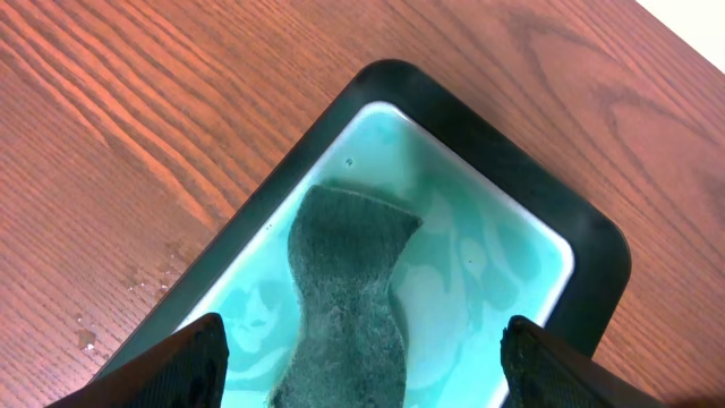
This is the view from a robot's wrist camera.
Is point column 306, row 211 less than 300 millimetres away from where the picture was taken?
Yep

Point column 622, row 180 and point column 368, row 175: which is further from the camera?
Point column 622, row 180

Guess how far point column 179, row 35 is from the lens. I need it in mm.
About 222 millimetres

Taking depth into account, what's the distance between point column 622, row 180 and point column 368, row 175? I need it in mm.
About 187 millimetres

Length of the straight line joining point column 369, row 178 and point column 179, row 35? I need it in mm.
About 145 millimetres

What's the z-distance of point column 369, row 178 from the camera? I need it in mm.
About 224 millimetres

please estimate depth for point column 20, row 155
I need it in mm.
About 194 millimetres

